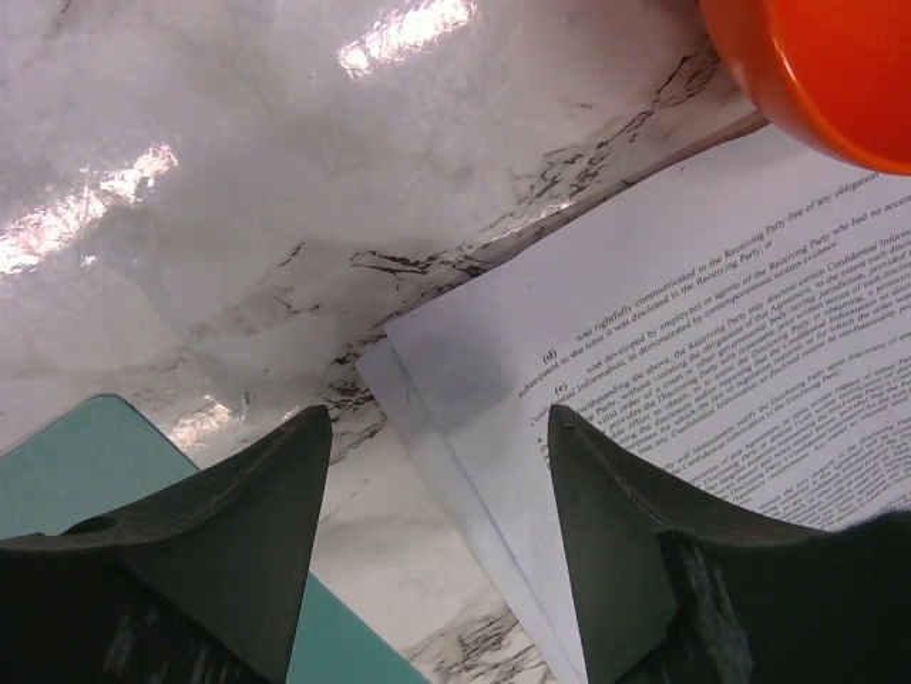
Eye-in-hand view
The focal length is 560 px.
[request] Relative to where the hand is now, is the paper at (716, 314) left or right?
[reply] right
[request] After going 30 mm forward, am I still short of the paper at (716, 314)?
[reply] yes
